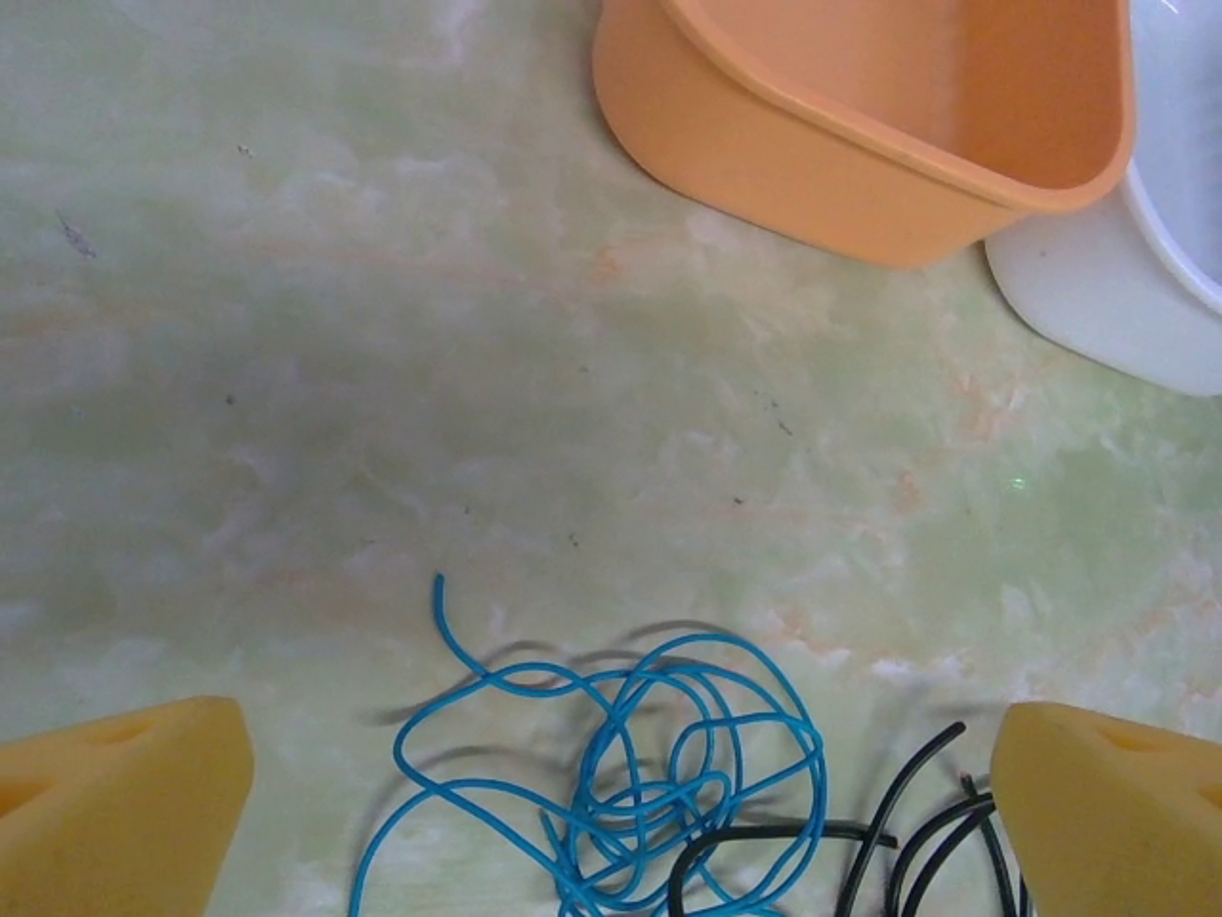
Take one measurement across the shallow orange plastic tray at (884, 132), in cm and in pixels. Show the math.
Physical span ≈ 15.0 cm
Edge pixels: (615, 132), (1131, 132)
Span in pixels = 1131 − 615 = 516 px
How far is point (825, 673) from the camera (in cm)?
21.9
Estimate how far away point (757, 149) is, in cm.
19.9
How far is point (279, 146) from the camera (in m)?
0.194
